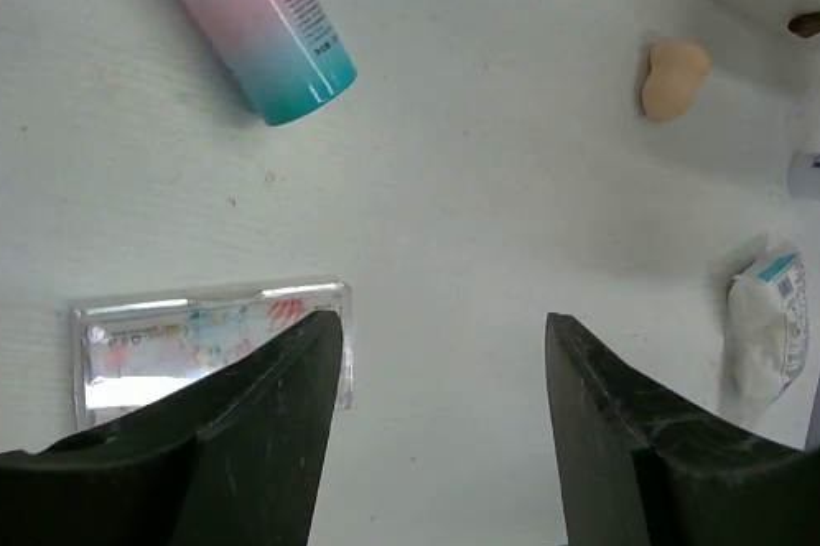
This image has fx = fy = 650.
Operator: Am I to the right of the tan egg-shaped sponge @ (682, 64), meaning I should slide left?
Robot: No
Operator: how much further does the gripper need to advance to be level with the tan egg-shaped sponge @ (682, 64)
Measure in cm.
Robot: 28.1
